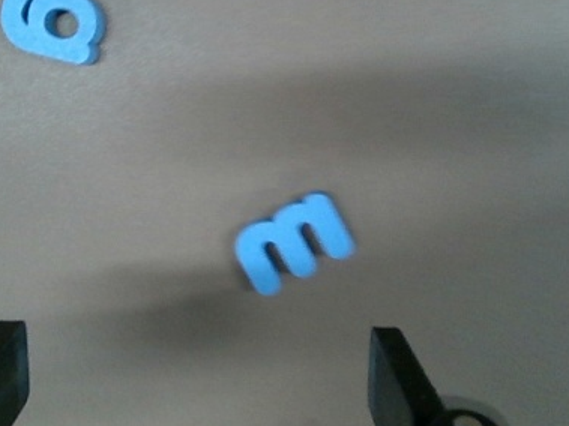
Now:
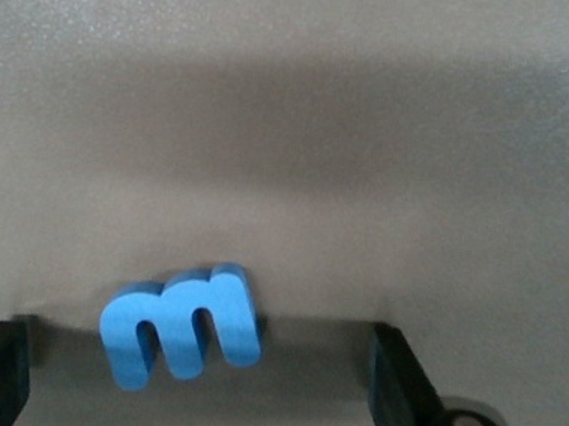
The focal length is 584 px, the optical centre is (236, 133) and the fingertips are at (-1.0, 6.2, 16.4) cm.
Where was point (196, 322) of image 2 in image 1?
[302, 233]
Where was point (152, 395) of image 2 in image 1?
[282, 298]
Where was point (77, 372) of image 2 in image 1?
[223, 294]
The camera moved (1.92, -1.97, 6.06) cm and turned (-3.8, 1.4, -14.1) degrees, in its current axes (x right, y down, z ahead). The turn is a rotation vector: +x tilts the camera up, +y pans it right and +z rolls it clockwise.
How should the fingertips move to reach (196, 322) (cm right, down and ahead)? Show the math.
Match in image 1: (302, 233)
Lens distortion: small
With the camera's turn undone = (302, 233) rotated by (3.8, -1.4, 14.1) degrees = (266, 205)
Shift in y = 205 - 322 = -117 px
Pixels from centre = 205 - 133 = 72 px
Depth = (focal length * move down - pixels from centre * move ahead) / shift = (584 * (-1.97) - 72 * 6.06) / (-117) = (-1150.48 - 436.32) / (-117) = -1586.8 / (-117) = 13.6 cm
Right of the camera = (x - centre x) * depth / focal length = (196 - 236) * 13.6 / 584 = -0.9 cm
Down from the camera = (y - centre y) * depth / focal length = (322 - 133) * 13.6 / 584 = 4.4 cm
Offset = (right, down, depth) - fingertips = (-0.9, 4.4, 13.6) - (-1.0, 6.2, 16.4) = (0.1, -1.8, -2.8) cm
If I closed now, would that point be between the fingertips? no
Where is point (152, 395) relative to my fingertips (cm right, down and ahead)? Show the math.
Match in image 1: (282, 298)
Lens distortion: small
With the camera's turn undone = (282, 298) rotated by (3.8, -1.4, 14.1) degrees = (231, 261)
Shift in y = 261 - 395 = -134 px
Pixels from centre = 261 - 133 = 128 px
Depth = (focal length * move down - pixels from centre * move ahead) / shift = (584 * (-1.97) - 128 * 6.06) / (-134) = (-1150.48 - 775.68) / (-134) = -1926.16 / (-134) = 14.4 cm
Right of the camera = (x - centre x) * depth / focal length = (152 - 236) * 14.4 / 584 = -2.1 cm
Down from the camera = (y - centre y) * depth / focal length = (395 - 133) * 14.4 / 584 = 6.5 cm
Offset = (right, down, depth) - fingertips = (-2.1, 6.5, 14.4) - (-1.0, 6.2, 16.4) = (-1.1, 0.3, -2.0) cm
If I closed now, would that point be between the fingertips? yes
